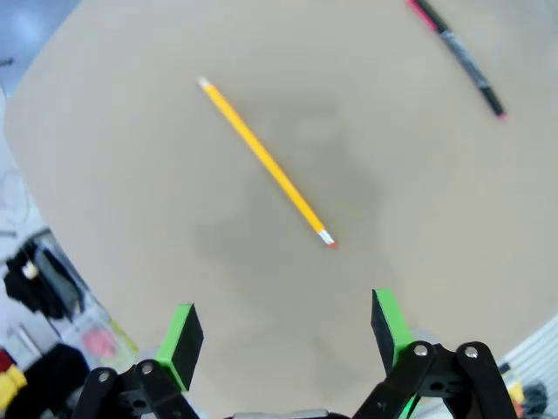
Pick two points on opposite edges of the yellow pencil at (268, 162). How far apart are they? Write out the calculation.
True span ≈ 18.9 cm
Edges: (201, 78), (335, 246)
Span in the image = √((335 - 201)² + (246 - 78)²) = 215 px
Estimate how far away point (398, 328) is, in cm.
11.2
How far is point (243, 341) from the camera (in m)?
0.308
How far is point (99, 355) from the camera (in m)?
1.406
